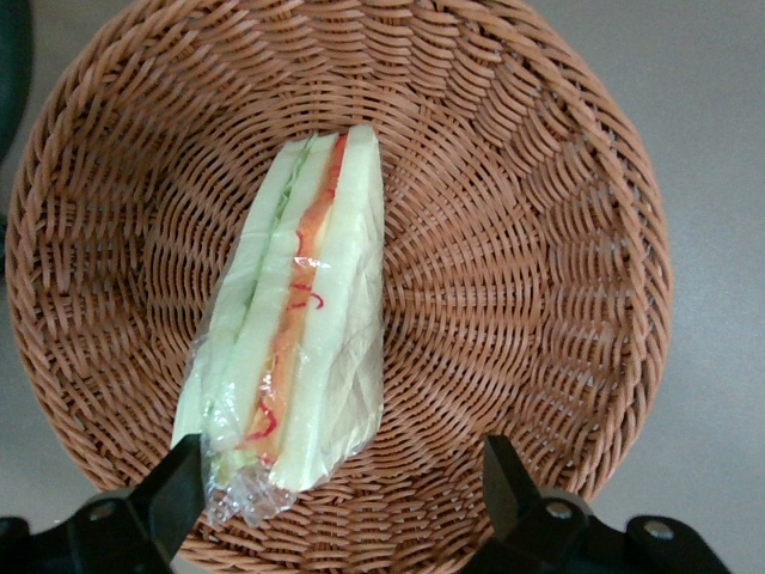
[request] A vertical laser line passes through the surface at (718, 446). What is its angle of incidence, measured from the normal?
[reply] ~0°.
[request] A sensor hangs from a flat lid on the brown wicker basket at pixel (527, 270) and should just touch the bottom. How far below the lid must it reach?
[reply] ~4 cm.
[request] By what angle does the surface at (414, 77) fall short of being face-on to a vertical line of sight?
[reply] ~62°.
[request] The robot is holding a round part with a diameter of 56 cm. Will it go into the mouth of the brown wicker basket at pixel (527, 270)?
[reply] No.
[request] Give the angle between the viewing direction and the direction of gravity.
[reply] ~12°.
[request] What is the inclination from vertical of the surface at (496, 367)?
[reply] ~80°.
